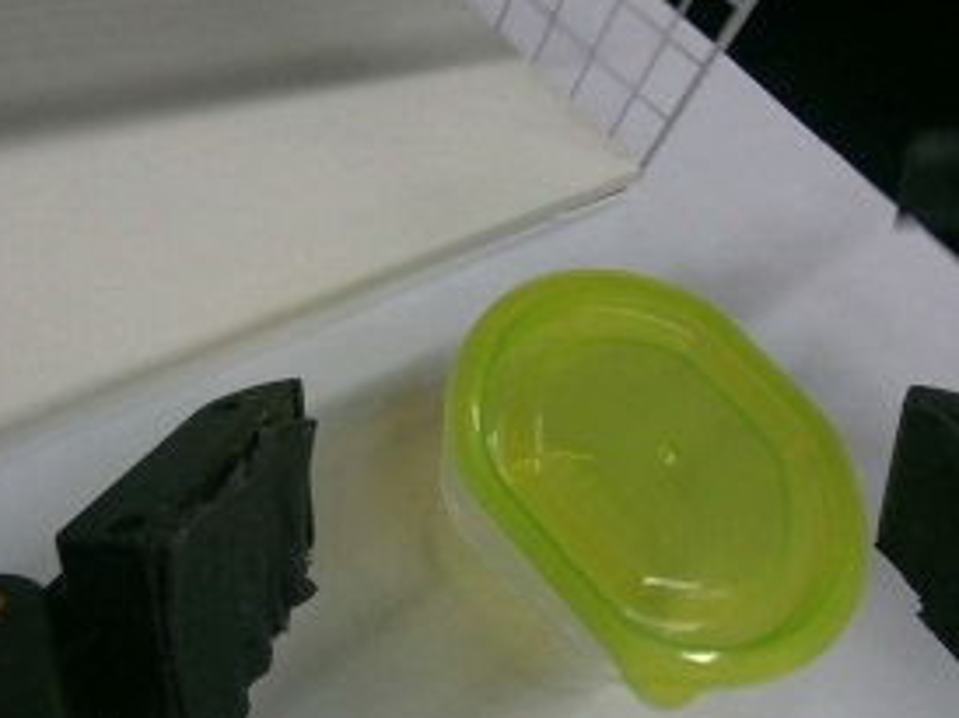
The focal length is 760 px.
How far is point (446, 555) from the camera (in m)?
0.204
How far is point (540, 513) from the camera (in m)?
0.154
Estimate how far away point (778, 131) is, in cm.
45.8
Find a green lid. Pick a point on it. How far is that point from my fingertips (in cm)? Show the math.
Where the fingertips would meet: pixel (593, 453), depth ≈ 11.4 cm
Green lid: pixel (649, 460), depth ≈ 17.7 cm
Ahead = object depth - fingertip depth = 17.7 - 11.4 = 6.3 cm
Right of the fingertips ≈ 1.8 cm
Down from the fingertips ≈ 0.6 cm
Distance = sqrt(ahead^2 + right^2 + down^2) = sqrt(6.3^2 + 1.8^2 + 0.6^2) = 6.6 cm
